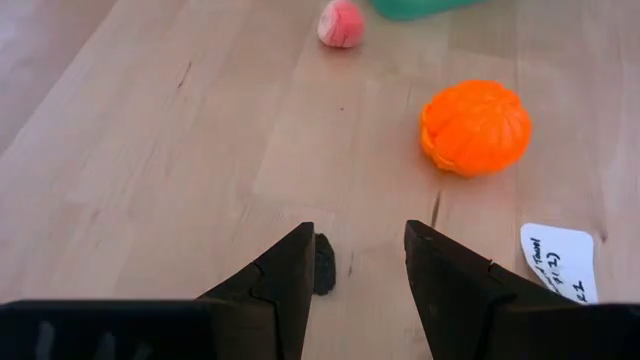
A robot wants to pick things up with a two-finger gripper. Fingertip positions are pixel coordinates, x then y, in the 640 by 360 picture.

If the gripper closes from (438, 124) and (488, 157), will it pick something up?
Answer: No

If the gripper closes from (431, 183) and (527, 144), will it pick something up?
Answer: Yes

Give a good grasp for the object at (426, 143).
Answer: [[407, 102], [524, 182]]

